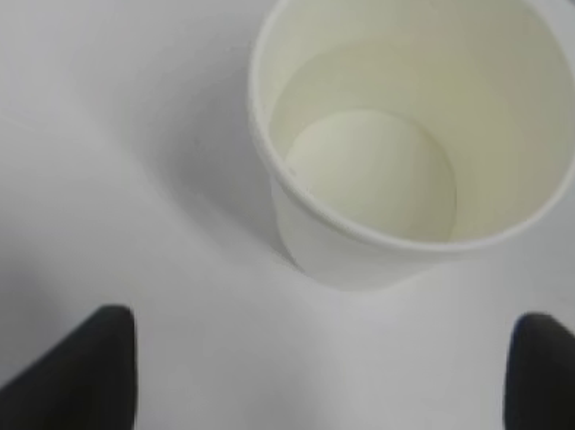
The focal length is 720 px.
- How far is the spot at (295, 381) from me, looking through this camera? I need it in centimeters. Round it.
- 21 cm
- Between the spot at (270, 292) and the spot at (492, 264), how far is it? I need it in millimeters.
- 71 mm
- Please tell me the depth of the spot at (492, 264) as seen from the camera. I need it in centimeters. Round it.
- 23 cm
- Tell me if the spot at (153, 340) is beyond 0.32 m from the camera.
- no
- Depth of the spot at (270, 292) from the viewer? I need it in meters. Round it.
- 0.22 m
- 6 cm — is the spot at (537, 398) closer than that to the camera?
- no
